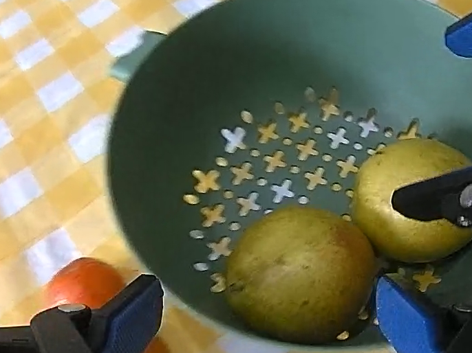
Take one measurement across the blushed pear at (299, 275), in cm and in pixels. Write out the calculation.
Real size ≈ 5.8 cm
Edge pixels: (279, 339), (320, 209)
Apparent size = √((320 − 279)² + (339 − 209)²) = 136 px
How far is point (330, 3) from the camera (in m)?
0.275
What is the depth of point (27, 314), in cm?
25.8
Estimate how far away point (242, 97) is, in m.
0.304
